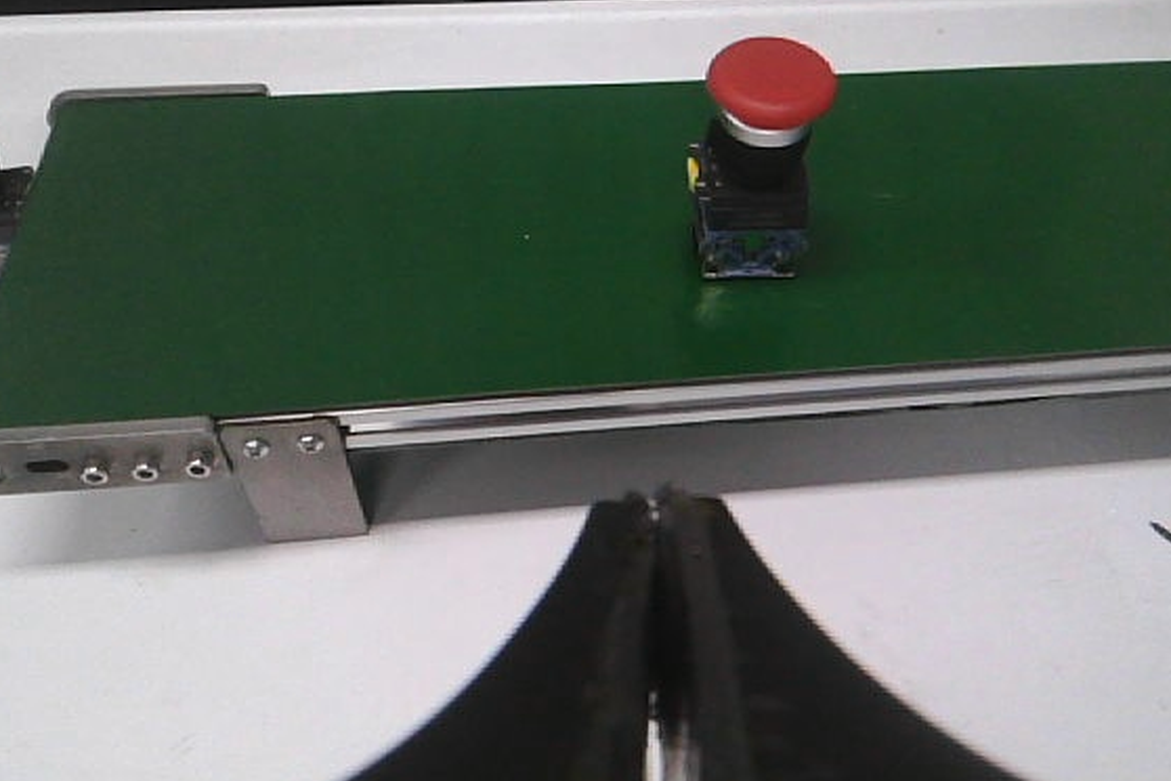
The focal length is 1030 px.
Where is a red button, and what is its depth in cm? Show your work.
Location: (771, 82)
Opposite edges: (708, 83), (836, 83)
Size in the image = 836 - 708 = 128 px
Actual size ~ 3.8 cm
Distance = focal length * actual size / size in the image = 1030 * 3.8 / 128 = 30.6 cm
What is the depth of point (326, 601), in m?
0.341
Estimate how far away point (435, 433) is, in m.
0.318
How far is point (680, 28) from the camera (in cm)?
55.5
